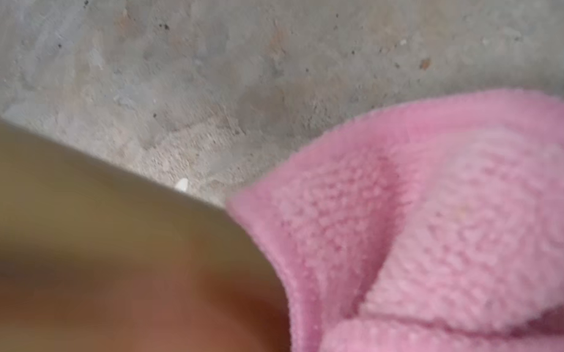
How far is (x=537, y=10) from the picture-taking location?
131mm

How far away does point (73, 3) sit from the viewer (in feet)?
1.023

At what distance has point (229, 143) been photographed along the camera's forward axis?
19.4 cm

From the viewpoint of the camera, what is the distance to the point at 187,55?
0.227 metres

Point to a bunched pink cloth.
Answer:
(472,344)

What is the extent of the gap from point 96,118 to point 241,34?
11.2cm

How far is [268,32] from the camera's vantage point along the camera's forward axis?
0.197 meters

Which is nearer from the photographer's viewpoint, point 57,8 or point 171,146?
point 171,146

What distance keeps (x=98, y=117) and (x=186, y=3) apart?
83 millimetres

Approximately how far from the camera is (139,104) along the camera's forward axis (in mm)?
241

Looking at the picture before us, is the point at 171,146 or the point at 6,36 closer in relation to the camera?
the point at 171,146

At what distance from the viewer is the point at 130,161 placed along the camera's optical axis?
235 millimetres

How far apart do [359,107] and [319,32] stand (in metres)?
0.039

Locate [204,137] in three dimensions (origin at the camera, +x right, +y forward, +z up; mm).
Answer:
(-36, 205, 15)

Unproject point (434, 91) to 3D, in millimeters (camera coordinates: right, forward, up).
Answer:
(52, 143, 25)

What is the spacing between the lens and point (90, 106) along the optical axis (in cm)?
27.1

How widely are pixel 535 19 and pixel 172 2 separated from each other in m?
0.181
